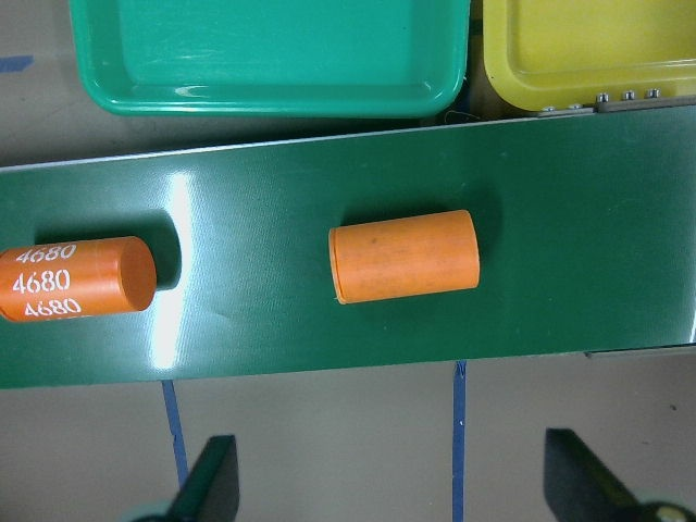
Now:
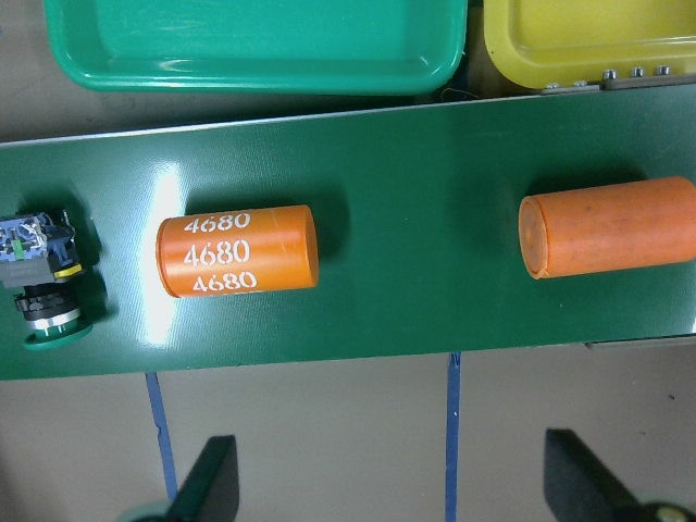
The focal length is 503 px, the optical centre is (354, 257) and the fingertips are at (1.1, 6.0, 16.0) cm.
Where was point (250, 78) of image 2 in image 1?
[263, 103]
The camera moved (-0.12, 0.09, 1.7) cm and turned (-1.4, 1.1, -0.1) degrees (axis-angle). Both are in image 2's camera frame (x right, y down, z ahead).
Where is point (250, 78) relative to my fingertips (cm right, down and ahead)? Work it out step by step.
Same point in image 1: (263, 103)
Lens distortion: small
With the camera's turn undone = (263, 103) rotated by (1.4, -1.1, 0.1) degrees = (253, 89)
Parallax in y = 89 - 78 = 11 px
Pixels from centre = 89 - 257 = -168 px
Depth = (focal length · move down - pixels from centre · move ahead) / parallax = (503 · 0.09 - (-168) · 1.7) / 11 = (45.27 - (-285.6)) / 11 = 330.87 / 11 = 30.1 cm
Right of the camera = (x - centre x) · depth / focal length = (250 - 354) · 30.1 / 503 = -6.2 cm
Down from the camera = (y - centre y) · depth / focal length = (78 - 257) · 30.1 / 503 = -10.7 cm
Offset = (right, down, depth) - fingertips = (-6.2, -10.7, 30.1) - (1.1, 6.0, 16.0) = (-7.3, -16.7, 14.1) cm
Between the fingers? no
